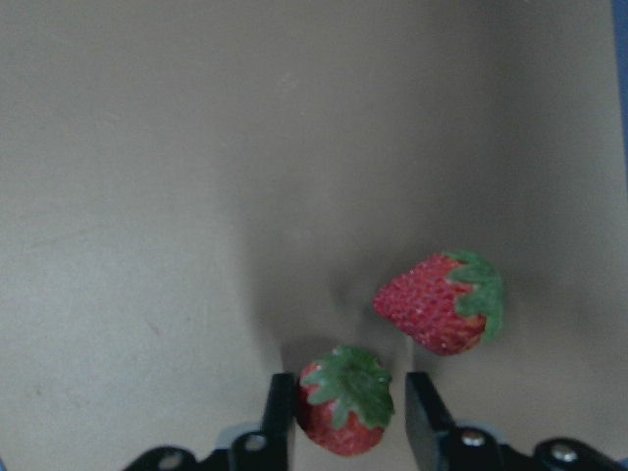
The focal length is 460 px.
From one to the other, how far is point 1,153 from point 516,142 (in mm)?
156

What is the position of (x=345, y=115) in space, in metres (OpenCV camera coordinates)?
(0.009, -0.037, 0.139)

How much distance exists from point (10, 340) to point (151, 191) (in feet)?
0.214

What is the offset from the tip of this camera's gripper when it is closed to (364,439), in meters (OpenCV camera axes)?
(0.002, -0.001, -0.032)

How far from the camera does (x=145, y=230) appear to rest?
139mm

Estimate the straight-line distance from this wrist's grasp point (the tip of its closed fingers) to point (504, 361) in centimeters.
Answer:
5.8

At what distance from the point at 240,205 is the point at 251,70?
40mm

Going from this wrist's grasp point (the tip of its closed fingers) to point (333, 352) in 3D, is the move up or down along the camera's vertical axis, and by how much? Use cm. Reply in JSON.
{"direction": "up", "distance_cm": 1.9}

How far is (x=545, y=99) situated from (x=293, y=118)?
0.265 feet

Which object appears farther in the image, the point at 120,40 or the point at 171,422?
the point at 171,422

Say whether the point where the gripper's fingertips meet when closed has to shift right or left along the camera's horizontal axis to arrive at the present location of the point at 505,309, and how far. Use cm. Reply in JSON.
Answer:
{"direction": "right", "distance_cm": 5.5}

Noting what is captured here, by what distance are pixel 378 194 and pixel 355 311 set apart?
0.131 feet

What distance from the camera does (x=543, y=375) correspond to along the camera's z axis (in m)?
0.169

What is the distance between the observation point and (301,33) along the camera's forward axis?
132mm

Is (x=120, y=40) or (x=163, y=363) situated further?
(x=163, y=363)

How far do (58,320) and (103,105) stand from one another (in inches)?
2.67

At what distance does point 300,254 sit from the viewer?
14.7 centimetres

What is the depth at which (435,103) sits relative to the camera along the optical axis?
0.141 meters

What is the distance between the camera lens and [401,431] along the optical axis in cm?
16.7

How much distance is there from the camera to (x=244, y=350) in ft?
0.499

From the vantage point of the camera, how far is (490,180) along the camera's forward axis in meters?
0.149

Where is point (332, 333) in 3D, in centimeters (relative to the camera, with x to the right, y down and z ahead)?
(0.6, 3.3, 15.5)

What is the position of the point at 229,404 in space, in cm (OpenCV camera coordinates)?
(-2.9, 5.7, 15.6)

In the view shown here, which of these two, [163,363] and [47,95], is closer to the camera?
[47,95]

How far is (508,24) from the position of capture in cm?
13.9
